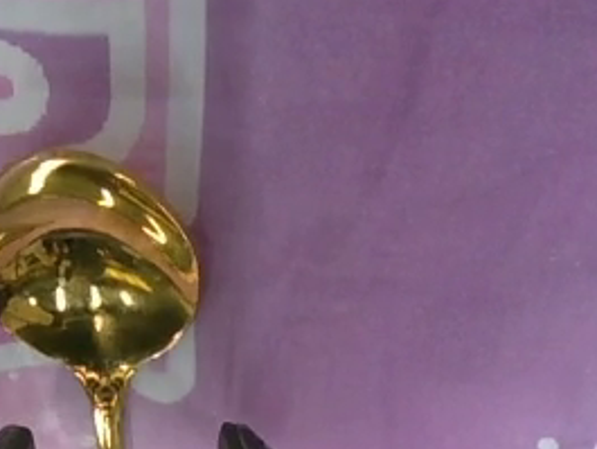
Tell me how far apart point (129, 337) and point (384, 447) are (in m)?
0.05

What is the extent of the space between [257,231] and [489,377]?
0.164 feet

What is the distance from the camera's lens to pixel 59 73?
0.12 meters

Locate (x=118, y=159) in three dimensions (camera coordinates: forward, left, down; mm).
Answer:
(126, 26, -9)

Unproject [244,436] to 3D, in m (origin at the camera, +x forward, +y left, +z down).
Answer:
(0.135, 0.008, 0.033)

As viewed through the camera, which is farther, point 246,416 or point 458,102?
point 246,416

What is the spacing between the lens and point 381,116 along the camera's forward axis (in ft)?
0.42

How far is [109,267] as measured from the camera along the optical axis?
0.13m

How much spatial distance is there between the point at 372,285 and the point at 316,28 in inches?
1.64

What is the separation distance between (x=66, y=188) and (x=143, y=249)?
0.55 inches

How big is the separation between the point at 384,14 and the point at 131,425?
0.08m

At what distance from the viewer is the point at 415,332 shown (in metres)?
0.15

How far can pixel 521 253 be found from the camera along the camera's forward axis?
142 mm

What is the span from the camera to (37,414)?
0.15 metres

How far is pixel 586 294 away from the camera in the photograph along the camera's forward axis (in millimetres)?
148

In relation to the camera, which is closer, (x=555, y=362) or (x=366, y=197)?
(x=366, y=197)

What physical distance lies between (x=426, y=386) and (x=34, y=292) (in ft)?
0.22

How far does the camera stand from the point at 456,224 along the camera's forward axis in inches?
5.44

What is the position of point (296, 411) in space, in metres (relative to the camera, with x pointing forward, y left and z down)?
(0.152, 0.000, 0.032)

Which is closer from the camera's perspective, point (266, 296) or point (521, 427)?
point (266, 296)

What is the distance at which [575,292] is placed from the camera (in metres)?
0.15
